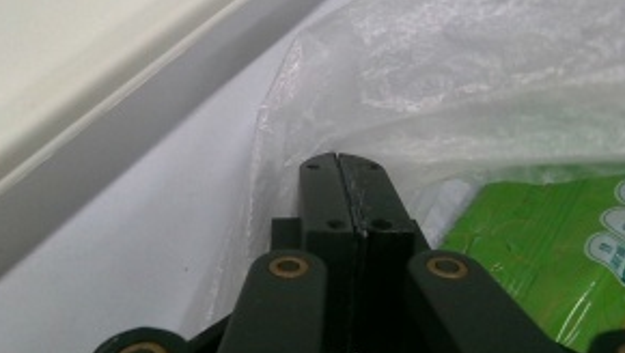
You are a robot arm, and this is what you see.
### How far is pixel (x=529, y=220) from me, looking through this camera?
The camera depth at pixel (x=529, y=220) is 11.5 centimeters.

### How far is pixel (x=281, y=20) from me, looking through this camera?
The camera depth at pixel (x=281, y=20) is 11.5 centimeters.

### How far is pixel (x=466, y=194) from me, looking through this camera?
The camera depth at pixel (x=466, y=194) is 11.1 centimeters.

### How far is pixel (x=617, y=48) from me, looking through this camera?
The camera depth at pixel (x=617, y=48) is 15.2 centimeters.

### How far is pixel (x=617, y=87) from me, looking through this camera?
The camera depth at pixel (x=617, y=87) is 14.3 centimeters.

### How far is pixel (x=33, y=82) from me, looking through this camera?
The camera depth at pixel (x=33, y=82) is 10.4 centimeters.

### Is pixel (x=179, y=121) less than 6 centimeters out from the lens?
no

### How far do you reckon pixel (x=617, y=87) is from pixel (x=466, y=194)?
In the real scene, pixel (x=617, y=87) and pixel (x=466, y=194) are separated by 7.0 centimeters, point to point.

